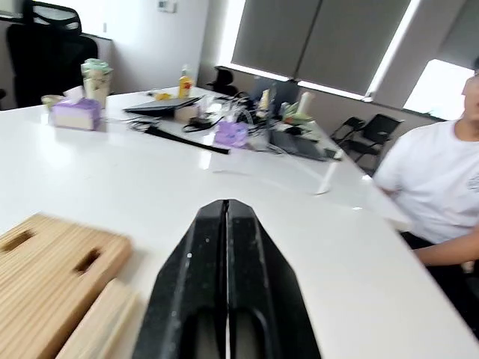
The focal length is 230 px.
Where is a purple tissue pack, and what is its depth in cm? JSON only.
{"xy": [82, 115], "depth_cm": 58.1}
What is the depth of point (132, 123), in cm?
72.3
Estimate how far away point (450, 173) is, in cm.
75.8
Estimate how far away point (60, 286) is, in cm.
21.0
